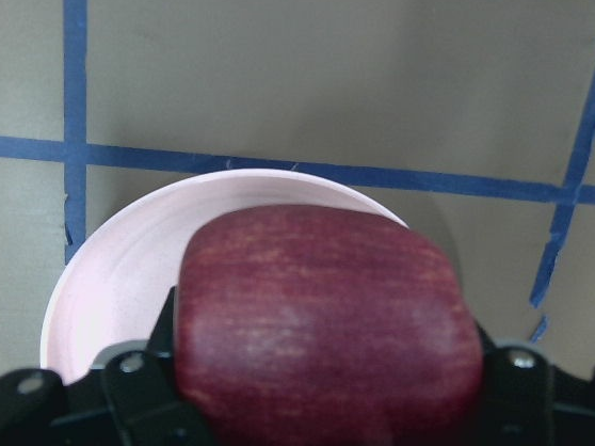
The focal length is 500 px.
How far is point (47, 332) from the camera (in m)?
0.224
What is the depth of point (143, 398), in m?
0.096
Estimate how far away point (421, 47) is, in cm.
22.4
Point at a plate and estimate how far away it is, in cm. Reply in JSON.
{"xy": [111, 290], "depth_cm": 24.2}
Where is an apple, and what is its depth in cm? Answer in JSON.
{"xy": [324, 325], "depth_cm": 10.6}
